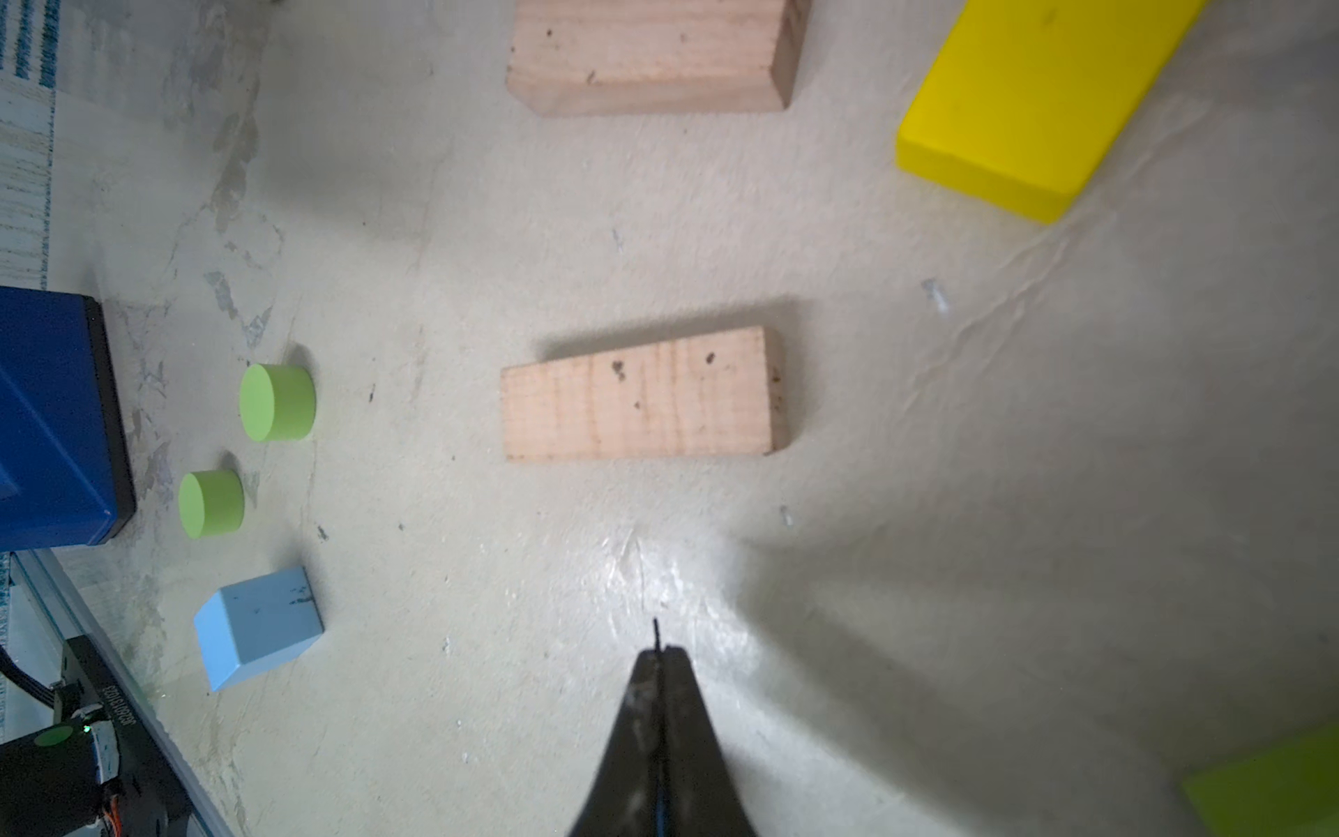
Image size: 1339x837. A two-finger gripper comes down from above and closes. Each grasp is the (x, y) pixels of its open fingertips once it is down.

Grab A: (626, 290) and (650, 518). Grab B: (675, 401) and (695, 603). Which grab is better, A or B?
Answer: A

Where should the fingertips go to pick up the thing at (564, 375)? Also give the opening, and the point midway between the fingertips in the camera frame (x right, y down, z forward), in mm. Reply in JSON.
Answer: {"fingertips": [[631, 308], [645, 500]], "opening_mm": 47, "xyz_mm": [-6, -2, 123]}

